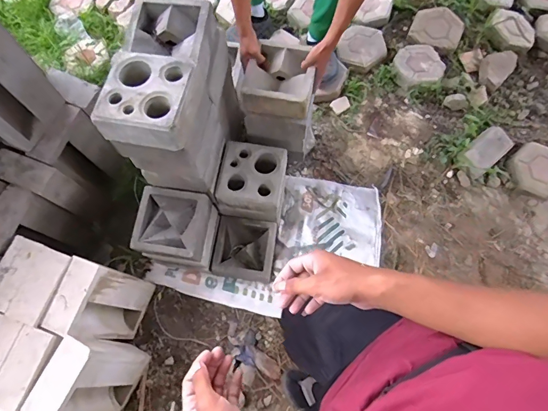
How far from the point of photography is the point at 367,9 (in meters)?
1.680

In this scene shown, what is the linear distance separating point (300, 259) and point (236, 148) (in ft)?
2.685

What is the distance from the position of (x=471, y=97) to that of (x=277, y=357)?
1234 millimetres

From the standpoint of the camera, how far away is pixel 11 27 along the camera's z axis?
1705 mm

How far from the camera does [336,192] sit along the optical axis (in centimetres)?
151.6

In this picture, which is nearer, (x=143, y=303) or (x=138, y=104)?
(x=138, y=104)

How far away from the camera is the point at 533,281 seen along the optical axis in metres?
1.482

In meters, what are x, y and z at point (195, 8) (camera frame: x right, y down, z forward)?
(-0.201, -0.500, 0.997)

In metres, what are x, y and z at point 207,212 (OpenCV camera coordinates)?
(-0.207, 0.023, 1.227)

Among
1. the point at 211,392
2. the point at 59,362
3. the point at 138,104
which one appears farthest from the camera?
the point at 59,362

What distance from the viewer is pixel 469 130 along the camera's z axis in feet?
4.978

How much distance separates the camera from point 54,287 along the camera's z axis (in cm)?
105.8

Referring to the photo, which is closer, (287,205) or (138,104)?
(138,104)

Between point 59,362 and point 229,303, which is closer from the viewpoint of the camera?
point 59,362

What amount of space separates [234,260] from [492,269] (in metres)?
0.936

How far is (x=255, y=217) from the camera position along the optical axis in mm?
1359

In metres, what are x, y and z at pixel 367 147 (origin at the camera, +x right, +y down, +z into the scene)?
(0.368, -0.228, 1.580)

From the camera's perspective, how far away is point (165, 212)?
122.1 centimetres

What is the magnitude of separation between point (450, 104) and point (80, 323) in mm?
1513

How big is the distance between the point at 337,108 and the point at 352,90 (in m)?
0.094

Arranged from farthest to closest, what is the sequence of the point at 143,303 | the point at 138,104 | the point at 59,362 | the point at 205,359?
the point at 143,303 > the point at 59,362 > the point at 138,104 > the point at 205,359

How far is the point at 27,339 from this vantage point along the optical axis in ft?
3.310

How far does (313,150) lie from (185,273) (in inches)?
27.05
